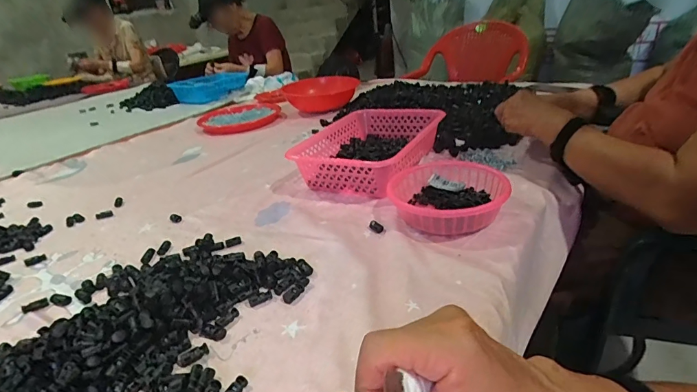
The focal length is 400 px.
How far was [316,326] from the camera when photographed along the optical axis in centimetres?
42.6

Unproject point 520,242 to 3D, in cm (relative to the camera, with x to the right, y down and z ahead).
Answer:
(21.9, 5.9, 50.9)

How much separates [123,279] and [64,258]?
151 millimetres

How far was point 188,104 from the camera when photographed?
1.444 meters

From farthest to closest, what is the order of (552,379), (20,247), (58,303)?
(20,247) → (58,303) → (552,379)

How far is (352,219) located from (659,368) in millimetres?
679

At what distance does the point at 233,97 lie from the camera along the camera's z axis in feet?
4.887

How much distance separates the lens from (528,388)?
214 millimetres

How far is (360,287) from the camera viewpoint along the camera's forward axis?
1.516ft

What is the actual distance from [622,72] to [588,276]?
160.5 cm

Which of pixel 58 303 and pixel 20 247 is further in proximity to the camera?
pixel 20 247

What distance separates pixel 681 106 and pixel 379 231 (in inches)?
17.08

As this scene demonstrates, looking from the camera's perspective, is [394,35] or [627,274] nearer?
[627,274]

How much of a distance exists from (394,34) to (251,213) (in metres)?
2.139

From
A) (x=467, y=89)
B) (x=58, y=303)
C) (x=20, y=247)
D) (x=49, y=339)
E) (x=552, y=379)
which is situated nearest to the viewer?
(x=552, y=379)

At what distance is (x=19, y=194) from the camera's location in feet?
2.728

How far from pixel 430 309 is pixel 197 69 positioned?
256.1cm

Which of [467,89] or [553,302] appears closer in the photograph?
[553,302]

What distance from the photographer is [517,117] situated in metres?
0.666

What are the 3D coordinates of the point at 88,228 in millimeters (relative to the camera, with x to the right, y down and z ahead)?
(-443, 56, 677)

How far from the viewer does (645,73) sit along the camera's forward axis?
0.761 meters

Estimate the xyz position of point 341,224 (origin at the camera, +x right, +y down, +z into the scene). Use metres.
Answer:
(-0.011, 0.043, 0.595)

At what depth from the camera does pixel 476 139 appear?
0.833 meters
